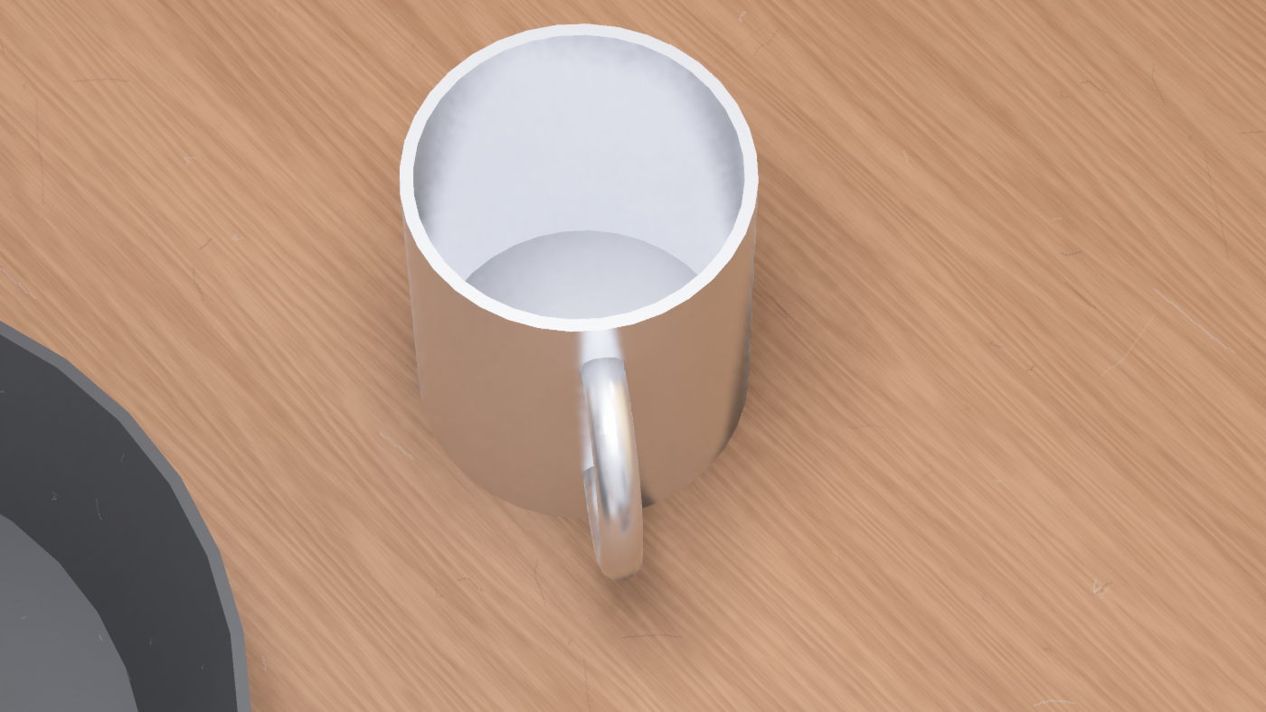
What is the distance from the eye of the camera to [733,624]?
0.982 metres

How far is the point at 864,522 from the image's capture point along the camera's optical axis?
994 millimetres

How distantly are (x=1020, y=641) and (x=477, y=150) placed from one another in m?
0.172

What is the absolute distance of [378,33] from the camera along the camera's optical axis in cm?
106.1

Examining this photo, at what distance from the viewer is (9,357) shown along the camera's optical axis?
96.7 centimetres

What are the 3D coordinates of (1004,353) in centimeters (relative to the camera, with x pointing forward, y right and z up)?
(101.6, 9.0, 0.1)

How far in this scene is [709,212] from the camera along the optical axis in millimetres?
990

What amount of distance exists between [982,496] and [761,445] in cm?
5.4

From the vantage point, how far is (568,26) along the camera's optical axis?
952 mm

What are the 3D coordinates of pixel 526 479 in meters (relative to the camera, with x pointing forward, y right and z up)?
(0.982, -0.025, -0.029)

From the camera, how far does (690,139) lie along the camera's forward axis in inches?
38.25

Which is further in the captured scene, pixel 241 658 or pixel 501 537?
pixel 501 537

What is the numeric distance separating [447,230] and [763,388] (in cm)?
8.7

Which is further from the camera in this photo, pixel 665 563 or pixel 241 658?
pixel 665 563

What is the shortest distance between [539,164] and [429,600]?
0.107m

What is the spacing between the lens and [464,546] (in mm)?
992

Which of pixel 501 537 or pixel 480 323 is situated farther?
pixel 501 537

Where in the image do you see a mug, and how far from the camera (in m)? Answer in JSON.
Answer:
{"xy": [581, 229], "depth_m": 1.028}
